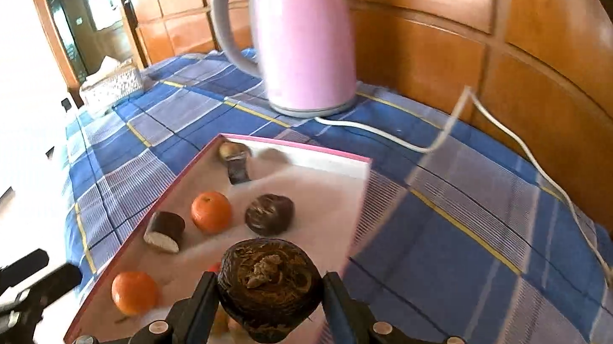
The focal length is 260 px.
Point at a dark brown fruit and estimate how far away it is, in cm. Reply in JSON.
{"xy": [269, 283], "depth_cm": 10.5}
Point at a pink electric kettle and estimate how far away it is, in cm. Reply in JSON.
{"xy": [302, 34], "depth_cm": 26.9}
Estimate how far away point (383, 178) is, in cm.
26.2
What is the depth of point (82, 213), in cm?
30.2
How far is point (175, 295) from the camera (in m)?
0.207
